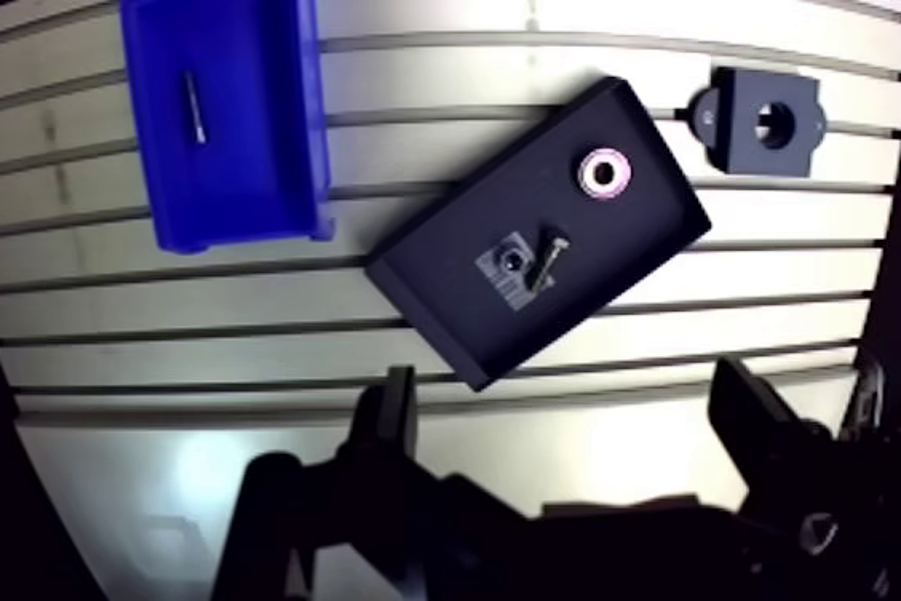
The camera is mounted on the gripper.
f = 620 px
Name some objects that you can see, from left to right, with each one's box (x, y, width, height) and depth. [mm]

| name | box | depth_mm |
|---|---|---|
| blue plastic bin | [121, 0, 211, 253] | 366 |
| metal bolt | [184, 72, 24, 72] | 361 |
| black tray | [366, 77, 345, 313] | 424 |
| metal bolt | [530, 237, 40, 57] | 409 |
| metal ring | [577, 149, 56, 51] | 394 |

